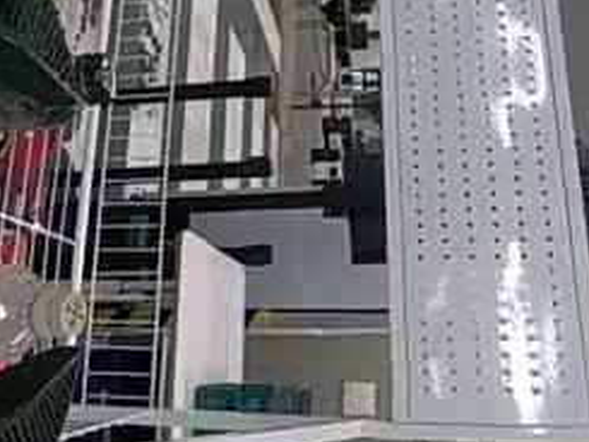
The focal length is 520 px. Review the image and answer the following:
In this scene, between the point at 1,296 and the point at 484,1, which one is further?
the point at 484,1

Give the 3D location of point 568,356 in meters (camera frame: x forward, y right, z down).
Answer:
(0.479, 0.250, 0.124)

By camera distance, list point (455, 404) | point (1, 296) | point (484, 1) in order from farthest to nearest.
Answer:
1. point (484, 1)
2. point (455, 404)
3. point (1, 296)

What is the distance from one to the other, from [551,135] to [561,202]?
0.236ft

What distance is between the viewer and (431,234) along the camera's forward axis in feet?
1.712

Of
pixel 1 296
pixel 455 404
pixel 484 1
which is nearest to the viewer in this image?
pixel 1 296

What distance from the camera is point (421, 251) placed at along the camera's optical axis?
1.703 feet

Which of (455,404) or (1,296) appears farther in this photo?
(455,404)

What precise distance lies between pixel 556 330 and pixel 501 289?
0.060 metres

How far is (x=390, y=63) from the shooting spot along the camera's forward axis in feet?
1.908

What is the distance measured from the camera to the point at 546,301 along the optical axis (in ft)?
1.618

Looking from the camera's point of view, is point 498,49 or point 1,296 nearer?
point 1,296

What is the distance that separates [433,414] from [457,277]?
13.0 centimetres

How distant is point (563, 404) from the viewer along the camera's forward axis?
0.470 m

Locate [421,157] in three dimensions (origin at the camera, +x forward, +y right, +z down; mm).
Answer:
(544, 131, -66)

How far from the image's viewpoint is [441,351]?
494mm

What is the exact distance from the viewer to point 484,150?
538 mm

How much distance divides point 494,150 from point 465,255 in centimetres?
11.5

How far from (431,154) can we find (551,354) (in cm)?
22.2

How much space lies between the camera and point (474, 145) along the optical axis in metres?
0.541

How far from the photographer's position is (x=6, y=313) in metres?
0.304

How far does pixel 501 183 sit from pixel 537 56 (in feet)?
0.504

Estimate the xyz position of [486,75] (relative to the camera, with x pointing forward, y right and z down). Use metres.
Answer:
(0.563, 0.205, -0.156)
